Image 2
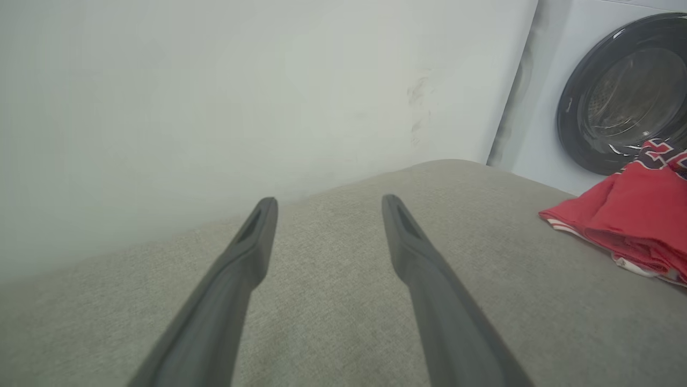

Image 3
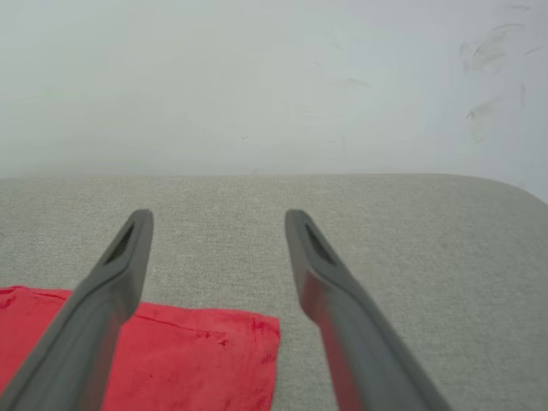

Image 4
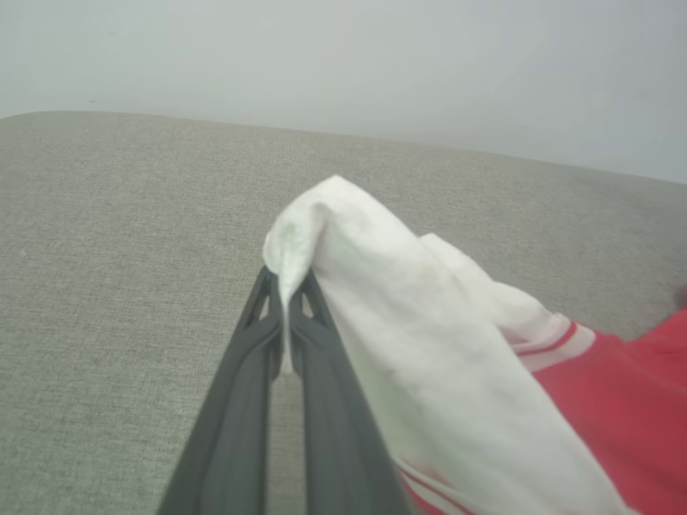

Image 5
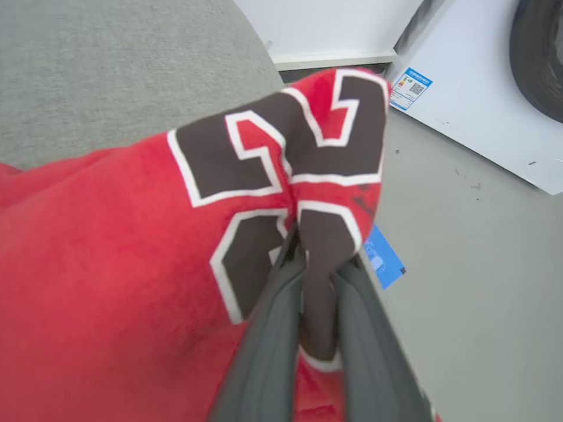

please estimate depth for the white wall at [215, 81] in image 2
15.3 inches
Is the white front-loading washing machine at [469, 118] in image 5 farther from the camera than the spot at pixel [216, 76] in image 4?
yes
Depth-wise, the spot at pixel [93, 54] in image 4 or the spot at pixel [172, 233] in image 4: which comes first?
the spot at pixel [172, 233] in image 4
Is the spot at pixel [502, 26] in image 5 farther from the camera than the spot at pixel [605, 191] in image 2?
yes
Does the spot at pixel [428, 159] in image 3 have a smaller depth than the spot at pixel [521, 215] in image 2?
no
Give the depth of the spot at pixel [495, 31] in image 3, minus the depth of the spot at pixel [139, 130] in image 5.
12.9 inches
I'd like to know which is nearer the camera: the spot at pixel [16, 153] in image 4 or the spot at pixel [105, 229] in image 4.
the spot at pixel [105, 229] in image 4
